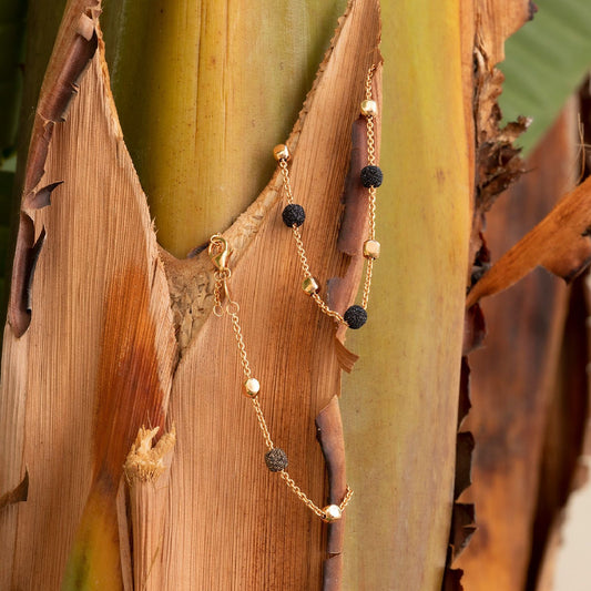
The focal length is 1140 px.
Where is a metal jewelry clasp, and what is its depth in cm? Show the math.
Position in the image: (218, 252)
Endpoints: (216, 234), (222, 269)
Size in pixels = sqrt((222 - 216)^2 + (269 - 234)^2) = 36 px
Physical size ≈ 1.1 cm
Distance = focal length * physical size / size in pixels = 1140 * 1.1 / 36 = 34.8 cm
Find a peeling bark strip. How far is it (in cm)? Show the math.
Position in the image: (61, 84)
Endpoints: (23, 204), (88, 0)
Size in pixels = sqrt((88 - 23)^2 + (204 - 0)^2) = 214 px
Physical size ≈ 6.8 cm
Distance = focal length * physical size / size in pixels = 1140 * 6.8 / 214 = 36.2 cm
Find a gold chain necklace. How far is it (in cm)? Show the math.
Position in the image: (307, 285)
Endpoints: (271, 468), (374, 65)
Size in pixels = sqrt((374 - 271)^2 + (468 - 65)^2) = 416 px
Physical size ≈ 13.1 cm
Distance = focal length * physical size / size in pixels = 1140 * 13.1 / 416 = 35.9 cm
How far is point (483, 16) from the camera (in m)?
0.445
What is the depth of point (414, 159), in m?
0.399
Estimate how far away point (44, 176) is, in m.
0.371
